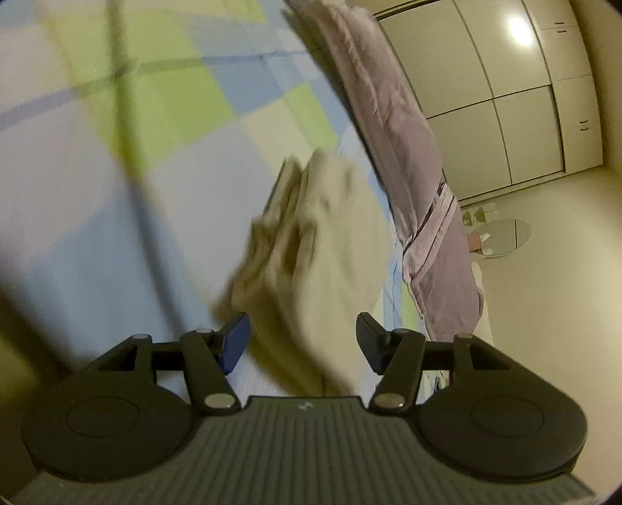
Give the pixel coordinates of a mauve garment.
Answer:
[404, 155]

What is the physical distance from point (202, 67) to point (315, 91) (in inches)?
14.60

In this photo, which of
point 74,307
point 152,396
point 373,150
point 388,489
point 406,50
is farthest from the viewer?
point 406,50

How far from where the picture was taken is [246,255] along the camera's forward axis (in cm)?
23.7

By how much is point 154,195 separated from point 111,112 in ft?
0.22

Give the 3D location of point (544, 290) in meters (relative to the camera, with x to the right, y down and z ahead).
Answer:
(1.501, 0.277, 1.393)

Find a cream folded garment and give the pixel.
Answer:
[311,249]

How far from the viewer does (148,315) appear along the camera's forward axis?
0.14 m

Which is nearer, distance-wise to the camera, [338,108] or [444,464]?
[444,464]

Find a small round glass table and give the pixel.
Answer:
[502, 237]

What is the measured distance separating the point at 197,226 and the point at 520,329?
180.6cm

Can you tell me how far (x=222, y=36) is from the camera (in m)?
0.28

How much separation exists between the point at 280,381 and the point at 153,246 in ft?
0.49

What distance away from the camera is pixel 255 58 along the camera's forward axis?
356 mm

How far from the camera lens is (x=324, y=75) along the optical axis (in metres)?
0.64

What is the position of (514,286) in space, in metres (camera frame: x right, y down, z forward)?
(1.344, 0.254, 1.550)

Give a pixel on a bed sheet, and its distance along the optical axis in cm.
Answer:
(117, 155), 14.1 cm

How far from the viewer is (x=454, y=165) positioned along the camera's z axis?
2211 millimetres

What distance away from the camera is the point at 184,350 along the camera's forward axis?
8.3 centimetres

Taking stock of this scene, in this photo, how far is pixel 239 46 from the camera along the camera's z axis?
322mm

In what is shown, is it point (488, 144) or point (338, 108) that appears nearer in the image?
point (338, 108)
